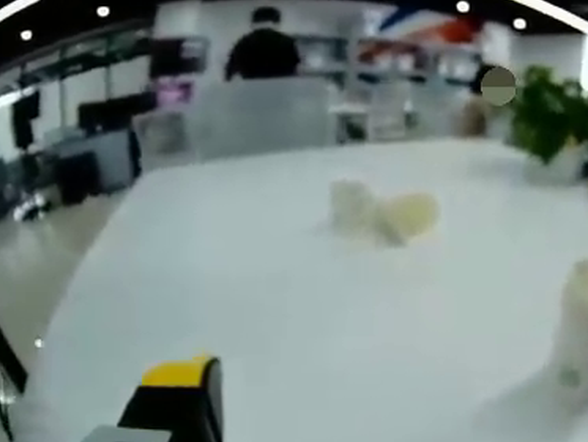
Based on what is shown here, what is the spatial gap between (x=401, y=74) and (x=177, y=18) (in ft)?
12.657

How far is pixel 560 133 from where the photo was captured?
589 mm

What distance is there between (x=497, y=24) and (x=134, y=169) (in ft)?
21.821

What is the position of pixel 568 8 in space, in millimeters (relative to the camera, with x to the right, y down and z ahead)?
(3913, -3459, 3142)

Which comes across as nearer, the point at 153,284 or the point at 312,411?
the point at 312,411

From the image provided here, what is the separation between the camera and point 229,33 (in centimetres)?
449.6

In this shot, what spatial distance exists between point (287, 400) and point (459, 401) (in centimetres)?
13.1

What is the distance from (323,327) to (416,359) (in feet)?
0.310

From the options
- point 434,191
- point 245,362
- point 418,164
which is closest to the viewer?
point 245,362

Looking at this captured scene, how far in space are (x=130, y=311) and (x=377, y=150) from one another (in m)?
0.924

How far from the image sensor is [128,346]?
30.5 cm

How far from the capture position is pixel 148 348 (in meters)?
0.303

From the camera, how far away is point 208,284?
1.326 ft

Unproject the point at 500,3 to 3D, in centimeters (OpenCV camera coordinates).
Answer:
(365.5, -437.9, 467.5)

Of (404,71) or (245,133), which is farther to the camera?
(404,71)

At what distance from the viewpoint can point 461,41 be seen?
499.4 cm

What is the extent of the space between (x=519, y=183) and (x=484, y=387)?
640 millimetres

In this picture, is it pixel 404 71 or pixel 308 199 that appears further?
pixel 404 71

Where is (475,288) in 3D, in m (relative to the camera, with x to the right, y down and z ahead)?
(0.198, 0.077, 0.331)

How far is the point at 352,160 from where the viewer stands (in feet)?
3.185

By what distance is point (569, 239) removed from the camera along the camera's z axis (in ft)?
1.300

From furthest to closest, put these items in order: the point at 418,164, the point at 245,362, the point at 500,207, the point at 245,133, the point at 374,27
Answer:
the point at 374,27 > the point at 245,133 > the point at 418,164 > the point at 500,207 > the point at 245,362

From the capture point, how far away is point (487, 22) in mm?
4843
